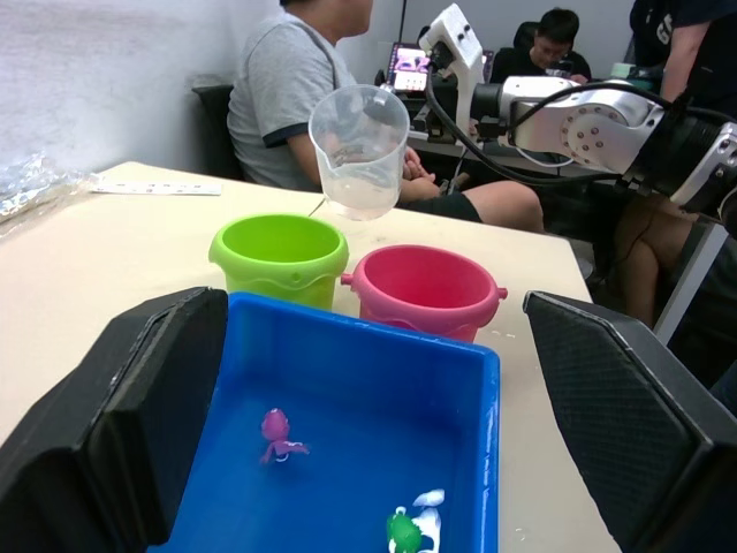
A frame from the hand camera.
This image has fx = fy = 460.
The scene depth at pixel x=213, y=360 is 88 mm.
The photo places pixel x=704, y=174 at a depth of 325 mm.
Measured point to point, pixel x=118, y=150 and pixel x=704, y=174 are 813 mm apart.
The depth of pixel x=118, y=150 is 771 mm.
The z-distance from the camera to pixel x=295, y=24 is 983 mm.
